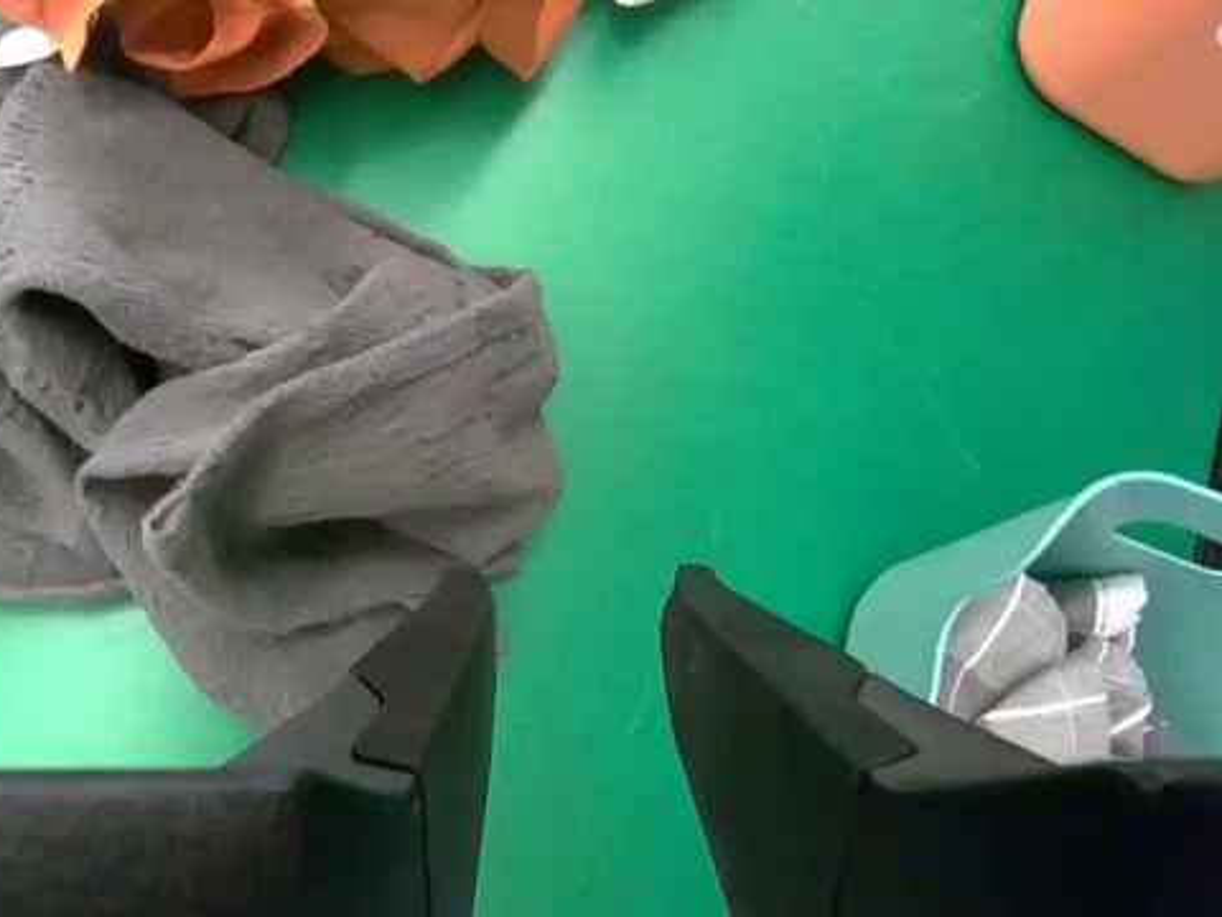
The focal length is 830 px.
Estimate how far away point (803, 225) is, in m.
0.40
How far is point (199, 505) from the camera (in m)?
0.19
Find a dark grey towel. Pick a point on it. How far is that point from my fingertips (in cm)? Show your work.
Where the fingertips would meet: at (575, 610), depth ≈ 11.0 cm
Dark grey towel: at (187, 383), depth ≈ 24.7 cm
Ahead = object depth - fingertip depth = 24.7 - 11.0 = 13.7 cm
Right of the fingertips ≈ -10.4 cm
Down from the fingertips ≈ -4.4 cm
Straight-line distance = sqrt(ahead^2 + right^2 + down^2) = sqrt(13.7^2 + (-10.4)^2 + (-4.4)^2) = 17.8 cm
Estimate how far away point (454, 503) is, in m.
0.26
